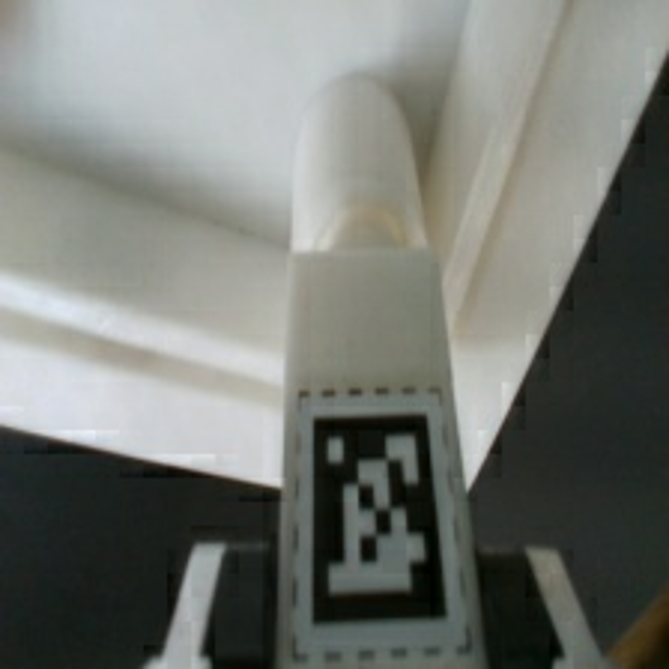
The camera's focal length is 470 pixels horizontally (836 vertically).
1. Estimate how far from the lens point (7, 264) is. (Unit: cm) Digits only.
11.0
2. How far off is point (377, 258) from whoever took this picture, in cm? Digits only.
8.4
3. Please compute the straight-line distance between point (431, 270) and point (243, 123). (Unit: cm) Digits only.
6.0
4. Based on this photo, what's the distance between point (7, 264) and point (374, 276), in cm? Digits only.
8.8
